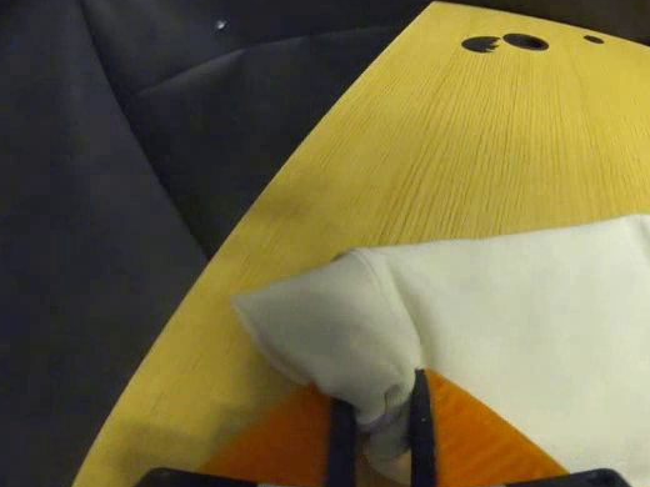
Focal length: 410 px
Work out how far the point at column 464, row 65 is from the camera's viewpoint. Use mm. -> 319
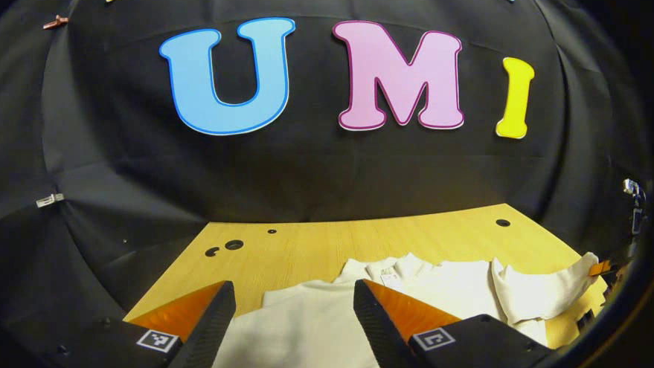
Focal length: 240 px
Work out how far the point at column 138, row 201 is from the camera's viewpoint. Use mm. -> 588
